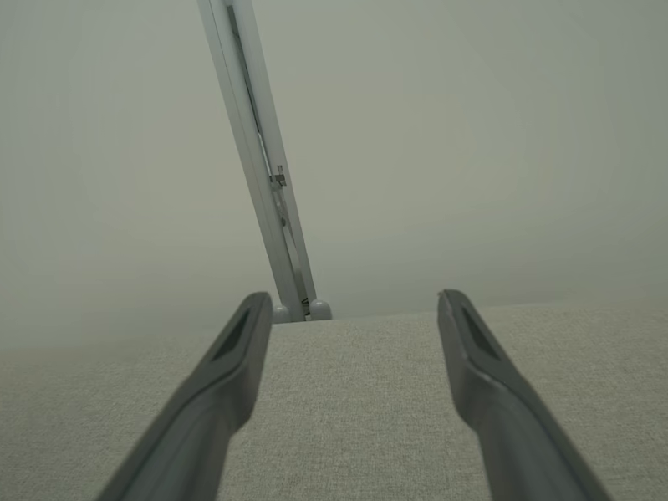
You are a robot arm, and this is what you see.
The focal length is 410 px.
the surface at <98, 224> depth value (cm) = 79.6
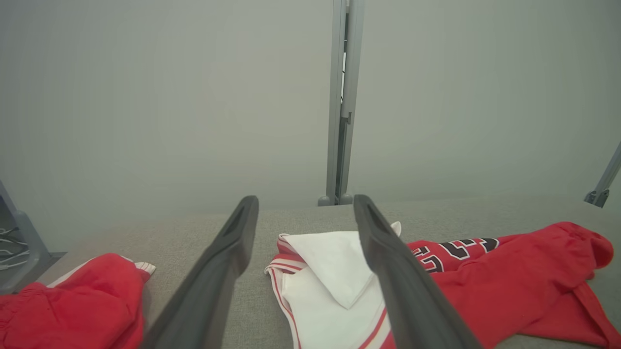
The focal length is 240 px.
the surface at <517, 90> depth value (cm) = 68.5
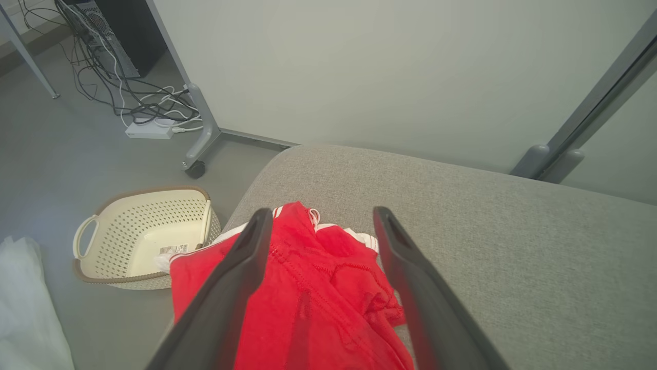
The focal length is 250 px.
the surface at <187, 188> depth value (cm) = 64.9
